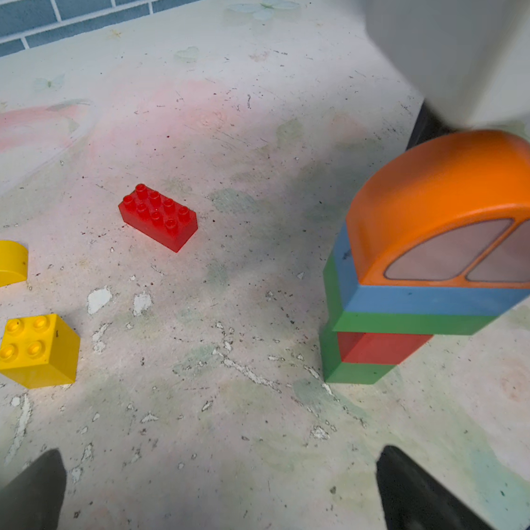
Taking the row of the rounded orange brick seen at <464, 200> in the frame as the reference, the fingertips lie below it.
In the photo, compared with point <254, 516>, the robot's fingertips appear higher.
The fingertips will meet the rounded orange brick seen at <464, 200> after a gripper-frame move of 0.069 m to the right, 0.064 m up and 0.026 m forward.
